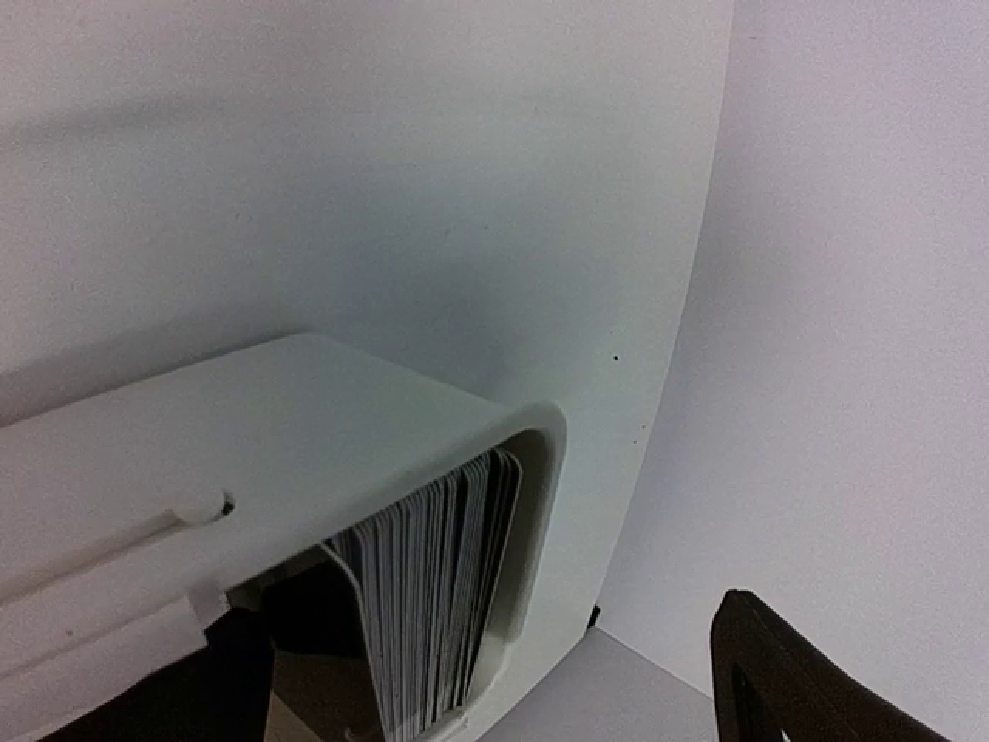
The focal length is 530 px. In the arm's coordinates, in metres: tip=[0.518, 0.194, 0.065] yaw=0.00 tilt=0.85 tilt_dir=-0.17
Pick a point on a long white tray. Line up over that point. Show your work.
Long white tray: pixel (311, 419)
Where the gripper would land: (291, 485)
Error right in the image: about -0.005 m (measured in the arm's xy plane; from this camera angle, the point appears right of the landing spot)
Error up in the image: about 0.043 m
Image right, in the arm's axes = (cos(yaw), sin(yaw)) = (cos(0.00), sin(0.00)) = (1.000, 0.000)
Image up, in the arm's axes = (-sin(yaw), cos(yaw)) = (0.000, 1.000)
Move = error right * image right + error up * image up = -0.005 * (1.000, 0.000) + 0.043 * (0.000, 1.000) = (-0.005, 0.043) m
Target = tip + move = (0.518, 0.194) + (-0.005, 0.043) = (0.513, 0.237) m
Length of the move = sqrt((-0.005)^2 + 0.043^2) = 0.043 m
Already lined up (within 0.02 m)? 0.043 >= 0.02, so no
